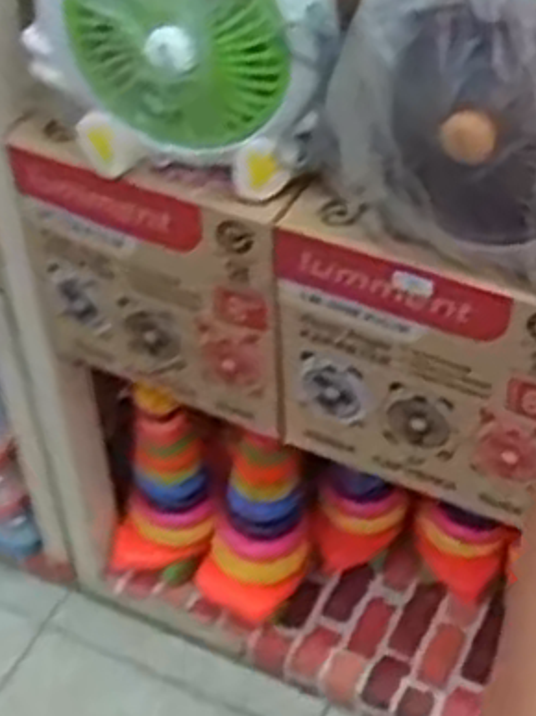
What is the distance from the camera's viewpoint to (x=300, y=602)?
1.531 metres

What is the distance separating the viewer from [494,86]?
0.802m

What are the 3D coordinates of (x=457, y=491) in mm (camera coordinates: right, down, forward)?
(179, 126, 1096)

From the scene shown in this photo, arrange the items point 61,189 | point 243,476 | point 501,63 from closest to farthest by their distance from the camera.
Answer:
point 501,63, point 61,189, point 243,476

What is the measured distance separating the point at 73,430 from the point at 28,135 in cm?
38.9

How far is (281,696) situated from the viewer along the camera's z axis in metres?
1.527

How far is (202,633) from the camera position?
1.575 meters

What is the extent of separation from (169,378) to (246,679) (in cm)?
57.3

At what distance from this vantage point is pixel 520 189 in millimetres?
832

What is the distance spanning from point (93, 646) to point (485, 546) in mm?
553

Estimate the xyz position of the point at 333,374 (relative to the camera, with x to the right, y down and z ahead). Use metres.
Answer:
(0.060, 0.015, 1.069)

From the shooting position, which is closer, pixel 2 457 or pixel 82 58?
pixel 82 58

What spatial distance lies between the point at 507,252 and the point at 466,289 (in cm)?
4.4

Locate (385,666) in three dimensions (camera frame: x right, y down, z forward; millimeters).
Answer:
(152, 397, 1504)

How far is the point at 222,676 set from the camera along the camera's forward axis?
157.0 cm

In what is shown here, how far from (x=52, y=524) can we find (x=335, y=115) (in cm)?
78.8

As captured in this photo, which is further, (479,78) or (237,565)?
(237,565)

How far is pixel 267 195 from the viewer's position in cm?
99.9

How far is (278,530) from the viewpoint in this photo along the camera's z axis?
57.58 inches

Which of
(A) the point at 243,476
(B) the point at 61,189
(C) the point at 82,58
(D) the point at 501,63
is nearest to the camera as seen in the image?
(D) the point at 501,63

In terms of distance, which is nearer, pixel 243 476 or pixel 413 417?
pixel 413 417

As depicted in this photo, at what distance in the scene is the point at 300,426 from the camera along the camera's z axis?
113.3 centimetres

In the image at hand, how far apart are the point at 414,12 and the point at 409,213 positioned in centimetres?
17.3
